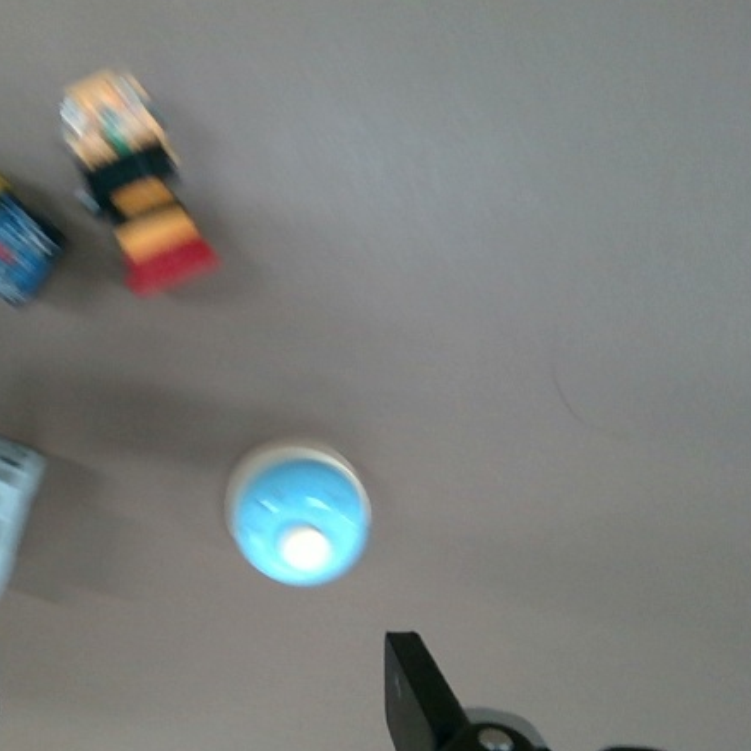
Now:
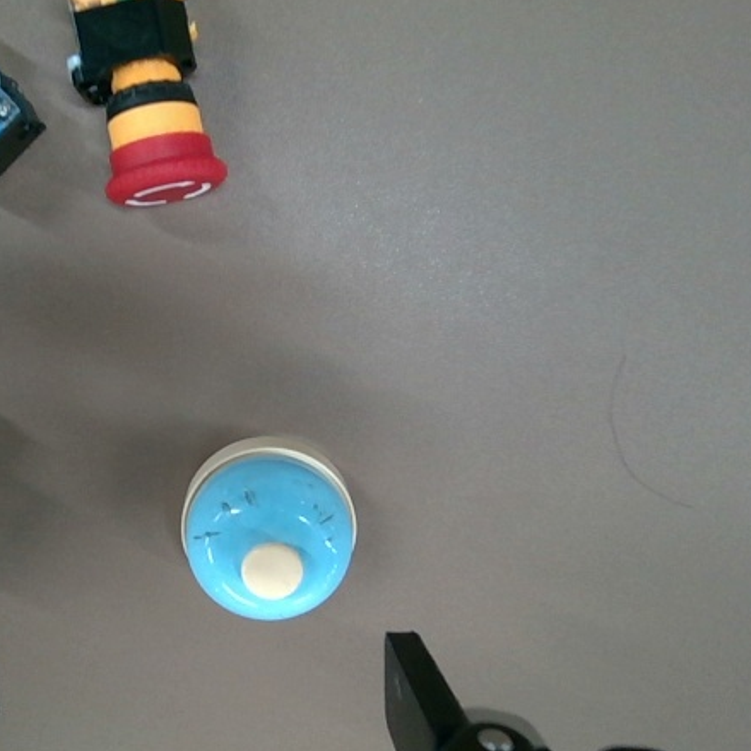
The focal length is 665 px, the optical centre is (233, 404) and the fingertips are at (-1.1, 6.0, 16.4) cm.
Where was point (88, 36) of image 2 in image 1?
[96, 182]
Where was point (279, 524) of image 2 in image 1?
[305, 513]
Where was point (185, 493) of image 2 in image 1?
[228, 498]
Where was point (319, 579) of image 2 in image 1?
[345, 546]
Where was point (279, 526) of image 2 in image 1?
[305, 514]
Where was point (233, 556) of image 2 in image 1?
[274, 543]
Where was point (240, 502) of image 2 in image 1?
[272, 500]
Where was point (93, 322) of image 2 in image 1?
[135, 380]
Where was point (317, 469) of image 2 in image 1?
[327, 463]
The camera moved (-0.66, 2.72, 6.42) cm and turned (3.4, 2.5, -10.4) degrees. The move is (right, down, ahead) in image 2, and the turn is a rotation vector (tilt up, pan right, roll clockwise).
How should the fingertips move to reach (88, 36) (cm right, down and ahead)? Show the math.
In image 1: (96, 182)
Lens distortion: small
Without the rotation = (96, 182) rotated by (-3.4, -2.5, 10.4) degrees = (107, 200)
Parallax in y = 200 - 36 = 164 px
Pixels from centre = 200 - 404 = -204 px
Depth = (focal length × move down - pixels from centre × move ahead) / parallax = (665 × 2.72 - (-204) × 6.42) / 164 = (1808.8 - (-1309.68)) / 164 = 3118.48 / 164 = 19.0 cm
Right of the camera = (x - centre x) × depth / focal length = (88 - 233) × 19.0 / 665 = -4.1 cm
Down from the camera = (y - centre y) × depth / focal length = (36 - 404) × 19.0 / 665 = -10.5 cm
From the fingertips = (right, down, depth) - fingertips = (-4.1, -10.5, 19.0) - (-1.1, 6.0, 16.4) = (-3.0, -16.5, 2.6) cm
Between the fingers? no
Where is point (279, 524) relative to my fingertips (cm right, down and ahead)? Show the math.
In image 1: (305, 513)
Lens distortion: small
Without the rotation = (305, 513) rotated by (-3.4, -2.5, 10.4) degrees = (252, 562)
Parallax in y = 562 - 524 = 38 px
Pixels from centre = 562 - 404 = 158 px
Depth = (focal length × move down - pixels from centre × move ahead) / parallax = (665 × 2.72 - 158 × 6.42) / 38 = (1808.8 - 1014.36) / 38 = 794.44 / 38 = 20.9 cm
Right of the camera = (x - centre x) × depth / focal length = (279 - 233) × 20.9 / 665 = 1.4 cm
Down from the camera = (y - centre y) × depth / focal length = (524 - 404) × 20.9 / 665 = 3.8 cm
From the fingertips = (right, down, depth) - fingertips = (1.4, 3.8, 20.9) - (-1.1, 6.0, 16.4) = (2.5, -2.2, 4.5) cm
Between the fingers? no
